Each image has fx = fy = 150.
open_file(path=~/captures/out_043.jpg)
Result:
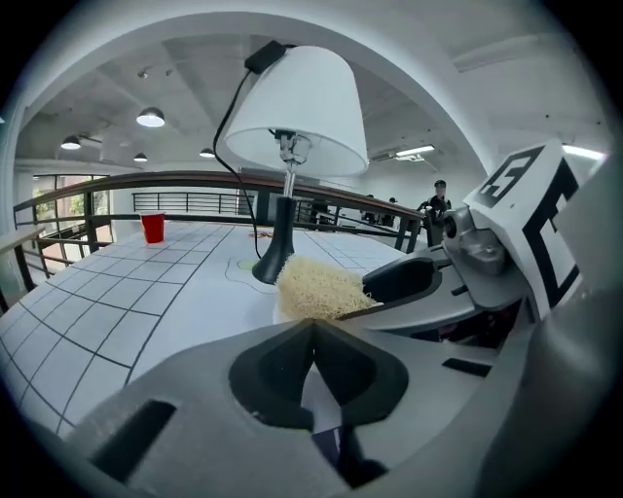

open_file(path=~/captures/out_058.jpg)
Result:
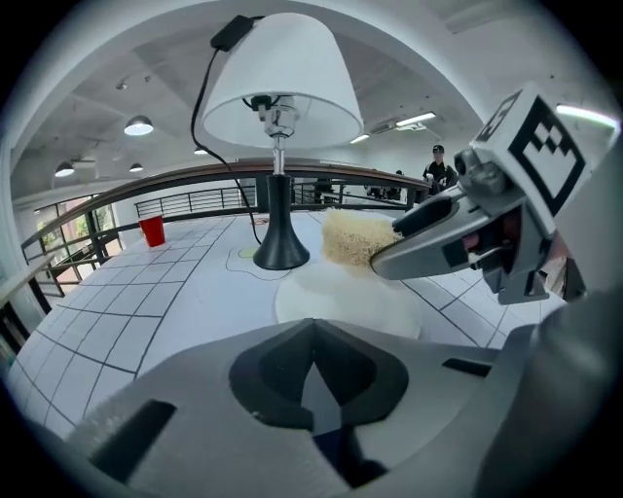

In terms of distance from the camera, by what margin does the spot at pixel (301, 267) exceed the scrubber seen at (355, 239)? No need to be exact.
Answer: About 3 inches
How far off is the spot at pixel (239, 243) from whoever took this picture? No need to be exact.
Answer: About 12 inches
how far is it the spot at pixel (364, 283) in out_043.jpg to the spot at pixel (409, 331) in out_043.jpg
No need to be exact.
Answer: About 3 inches
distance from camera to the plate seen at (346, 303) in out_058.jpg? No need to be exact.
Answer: About 6 inches
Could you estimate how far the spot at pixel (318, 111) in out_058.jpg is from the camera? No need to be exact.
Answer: About 7 inches
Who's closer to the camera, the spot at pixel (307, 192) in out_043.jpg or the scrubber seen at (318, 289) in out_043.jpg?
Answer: The scrubber seen at (318, 289) in out_043.jpg
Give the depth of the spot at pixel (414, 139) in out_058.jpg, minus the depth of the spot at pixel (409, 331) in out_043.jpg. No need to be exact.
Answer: 117 inches
